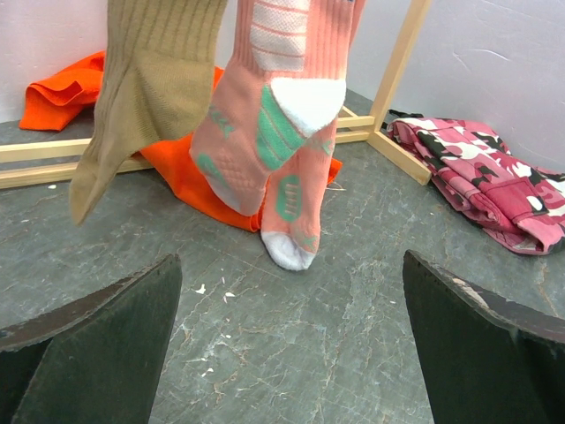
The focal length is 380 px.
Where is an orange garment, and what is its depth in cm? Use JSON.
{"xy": [57, 96], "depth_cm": 46.1}
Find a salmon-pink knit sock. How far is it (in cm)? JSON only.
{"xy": [278, 97], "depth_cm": 26.8}
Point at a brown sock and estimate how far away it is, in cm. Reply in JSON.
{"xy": [156, 90], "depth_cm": 21.9}
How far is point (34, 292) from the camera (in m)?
0.296
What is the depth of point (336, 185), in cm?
52.0
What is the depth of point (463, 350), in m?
0.095
